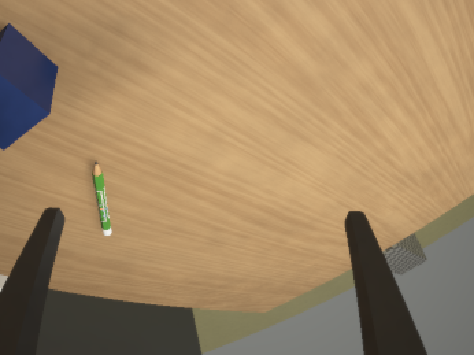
The pencil: left or right of the hand? Reply in plain English. Hmm, left.
Which side of the fingers is the block on, and how far over, in mm? Reply in plain English. Should be 96 mm left.
What's the camera depth reading for the pencil, in mm? Reply in plain English. 285 mm or so.
What distance separates the block from the camera, in mm? Reply in plain English. Around 150 mm.
